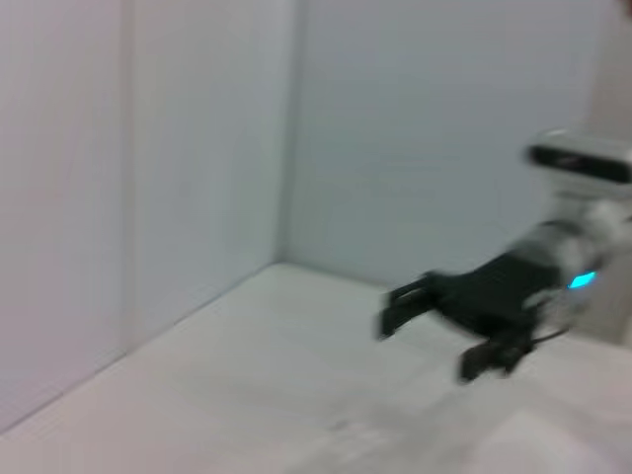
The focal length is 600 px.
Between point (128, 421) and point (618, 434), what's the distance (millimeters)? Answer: ~475 mm
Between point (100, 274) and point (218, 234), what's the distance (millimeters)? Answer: ~223 mm
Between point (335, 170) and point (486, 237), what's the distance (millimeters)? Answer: ~238 mm
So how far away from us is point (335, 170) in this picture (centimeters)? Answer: ~89.5 cm
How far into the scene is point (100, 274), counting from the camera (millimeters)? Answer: ~552 mm
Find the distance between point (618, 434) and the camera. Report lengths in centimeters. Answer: ~60.9 cm
